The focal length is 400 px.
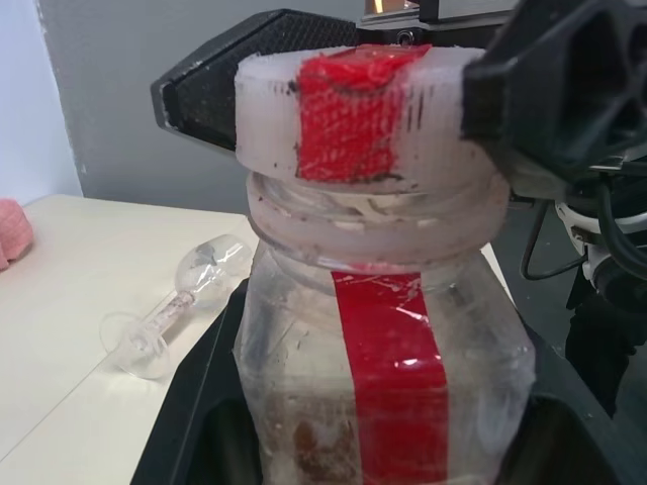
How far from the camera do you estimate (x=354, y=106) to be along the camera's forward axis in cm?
5.8

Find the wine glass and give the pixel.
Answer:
(172, 308)

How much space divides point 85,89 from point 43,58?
0.076m

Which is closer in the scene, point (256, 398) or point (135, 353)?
point (256, 398)

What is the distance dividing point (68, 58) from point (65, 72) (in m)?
0.026

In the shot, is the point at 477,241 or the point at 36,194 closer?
the point at 477,241

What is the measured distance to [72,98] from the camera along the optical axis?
710 millimetres

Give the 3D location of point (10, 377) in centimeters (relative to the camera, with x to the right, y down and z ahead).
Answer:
(-26.0, 11.0, 32.6)

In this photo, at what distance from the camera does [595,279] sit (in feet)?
0.831

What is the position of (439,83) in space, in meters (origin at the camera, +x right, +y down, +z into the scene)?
(0.016, -0.022, 0.055)

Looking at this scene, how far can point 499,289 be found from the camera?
66mm

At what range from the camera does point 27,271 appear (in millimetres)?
481

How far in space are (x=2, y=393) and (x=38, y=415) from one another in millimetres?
45

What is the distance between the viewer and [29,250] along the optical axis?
1.732ft

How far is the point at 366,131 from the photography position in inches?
2.31

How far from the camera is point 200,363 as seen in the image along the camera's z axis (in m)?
0.065

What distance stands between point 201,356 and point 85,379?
0.328 m

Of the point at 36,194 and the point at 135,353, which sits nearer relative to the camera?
the point at 135,353
